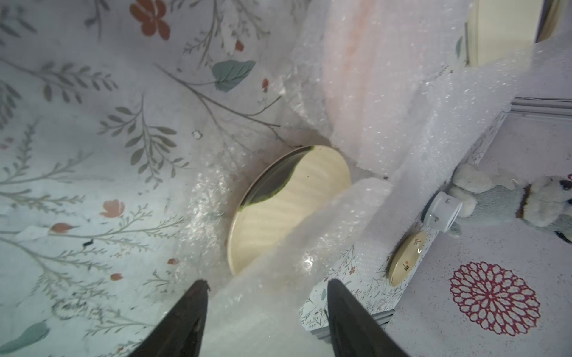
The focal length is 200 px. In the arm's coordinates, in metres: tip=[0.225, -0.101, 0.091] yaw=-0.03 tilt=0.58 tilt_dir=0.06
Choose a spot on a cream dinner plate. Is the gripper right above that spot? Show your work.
Cream dinner plate: pixel (307, 177)
Where the gripper would land: (216, 207)
Gap right in the picture ≈ 0.088 m
Gap up in the picture ≈ 0.005 m
Picture right, in the arm's axes = (cos(yaw), sin(yaw)) = (cos(-0.03), sin(-0.03)) = (1.000, -0.030)
Picture up, in the arm's axes = (-sin(yaw), cos(yaw)) = (0.030, 1.000)
Move = gap right × picture right + gap up × picture up = 0.088 × (1.000, -0.030) + 0.005 × (0.030, 1.000) = (0.088, 0.002) m
Goal = tip + move = (0.225, -0.101) + (0.088, 0.002) = (0.313, -0.099) m
Distance to move = √(0.088² + 0.002²) = 0.088 m
Lined up (within 0.02 m)? 0.088 ≥ 0.02, so no
